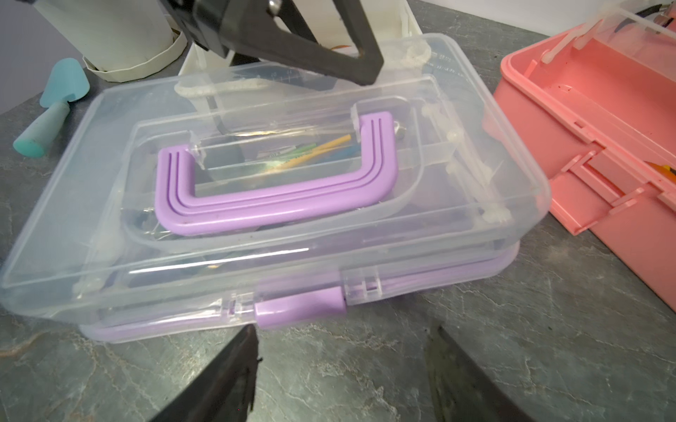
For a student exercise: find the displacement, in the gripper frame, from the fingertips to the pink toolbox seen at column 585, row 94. Right by 31.4 centimeters, up by 7.3 centimeters, forward by 27.0 centimeters
